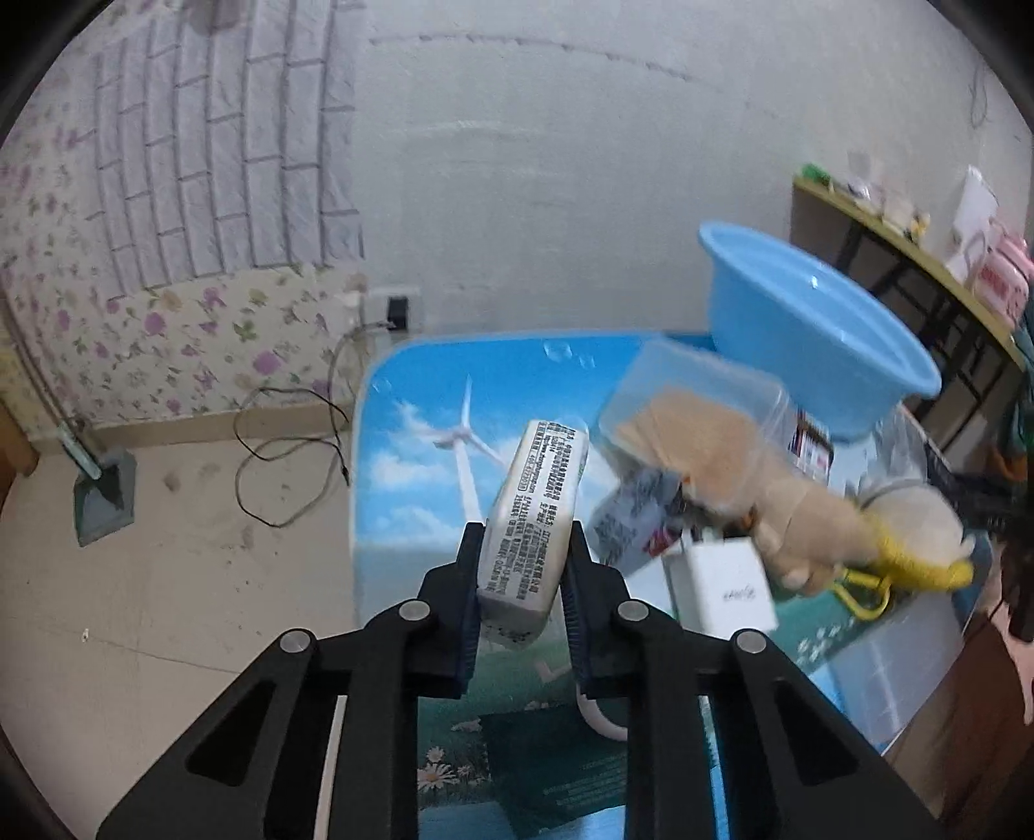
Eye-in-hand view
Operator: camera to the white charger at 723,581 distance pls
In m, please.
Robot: 0.140 m
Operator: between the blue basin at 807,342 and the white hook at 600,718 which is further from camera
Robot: the blue basin
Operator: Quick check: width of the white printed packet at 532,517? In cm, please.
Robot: 2.3 cm
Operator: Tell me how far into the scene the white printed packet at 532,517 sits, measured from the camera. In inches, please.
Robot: 4.3 in
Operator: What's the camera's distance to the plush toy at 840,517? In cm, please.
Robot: 12.9 cm
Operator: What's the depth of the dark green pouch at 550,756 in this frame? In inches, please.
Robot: 4.2 in
